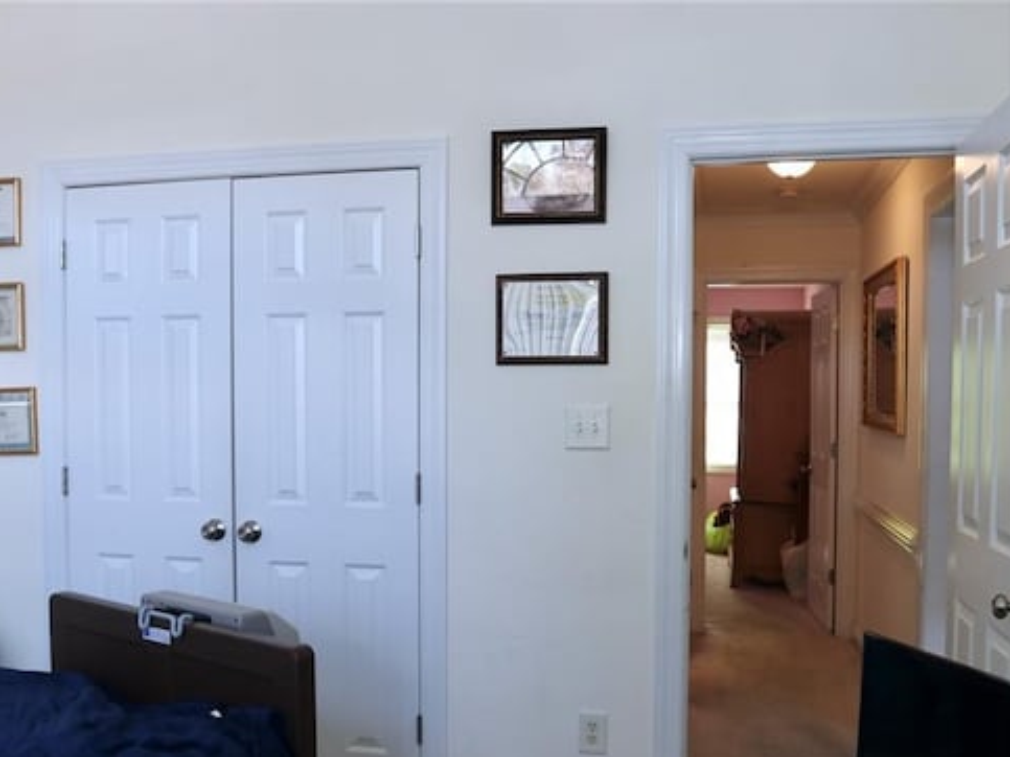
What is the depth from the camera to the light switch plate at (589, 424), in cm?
240.2
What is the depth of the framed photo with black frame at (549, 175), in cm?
239.1
